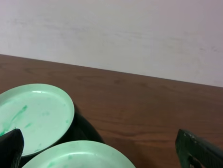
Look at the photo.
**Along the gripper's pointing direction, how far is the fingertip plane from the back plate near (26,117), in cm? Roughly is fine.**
Looks like 19 centimetres.

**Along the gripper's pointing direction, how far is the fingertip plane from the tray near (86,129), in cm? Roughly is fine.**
Looks like 17 centimetres.

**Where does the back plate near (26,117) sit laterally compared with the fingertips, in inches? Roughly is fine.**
That's 6 inches to the left.

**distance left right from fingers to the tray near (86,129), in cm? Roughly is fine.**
Around 2 centimetres to the left.

